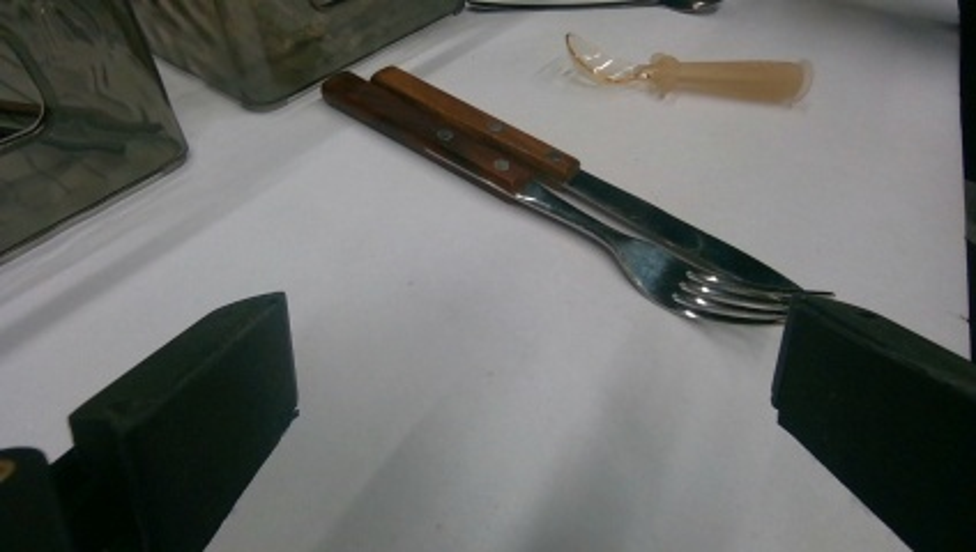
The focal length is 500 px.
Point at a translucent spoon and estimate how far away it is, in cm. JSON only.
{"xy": [758, 81], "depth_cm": 25.2}
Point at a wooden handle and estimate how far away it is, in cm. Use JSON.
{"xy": [558, 166], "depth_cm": 19.1}
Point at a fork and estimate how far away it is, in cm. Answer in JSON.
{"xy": [682, 284], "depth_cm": 16.7}
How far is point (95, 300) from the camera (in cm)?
14.4
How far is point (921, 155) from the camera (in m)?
0.242
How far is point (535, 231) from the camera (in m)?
0.181
